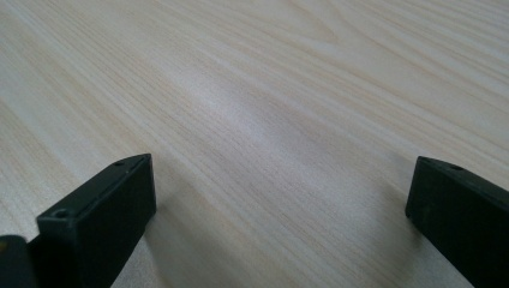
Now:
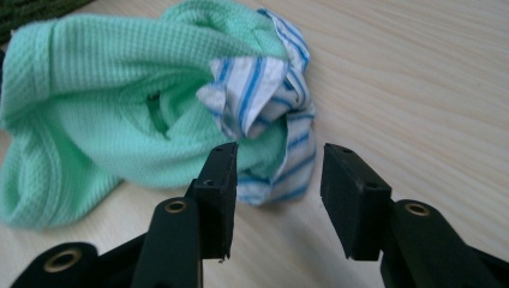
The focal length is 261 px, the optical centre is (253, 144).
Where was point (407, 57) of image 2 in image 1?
out of view
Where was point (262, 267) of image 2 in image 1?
[271, 56]
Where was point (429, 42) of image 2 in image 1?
out of view
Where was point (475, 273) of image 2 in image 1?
on the gripper
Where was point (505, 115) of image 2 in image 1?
out of view
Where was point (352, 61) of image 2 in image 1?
out of view
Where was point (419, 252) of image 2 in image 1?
on the gripper
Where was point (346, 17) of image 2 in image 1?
out of view
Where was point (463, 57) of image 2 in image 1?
out of view
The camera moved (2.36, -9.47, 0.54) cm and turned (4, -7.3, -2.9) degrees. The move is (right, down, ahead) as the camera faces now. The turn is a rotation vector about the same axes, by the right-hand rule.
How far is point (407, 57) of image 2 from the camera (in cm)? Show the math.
In image 1: out of view, so can't triangulate
Estimated depth ≈ 18.7 cm
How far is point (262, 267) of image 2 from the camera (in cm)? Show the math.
In image 1: (271, 56)
Lens distortion: small
With the camera's turn undone = (271, 56) rotated by (-4, 7.3, 2.9) degrees = (308, 76)
Shift in y = 76 - 267 = -191 px
Pixels from centre = 76 - 144 = -68 px
Depth = (focal length * move down - pixels from centre * move ahead) / shift = (261 * (-9.47) - (-68) * 0.54) / (-191) = (-2471.67 - (-36.72)) / (-191) = -2434.95 / (-191) = 12.7 cm
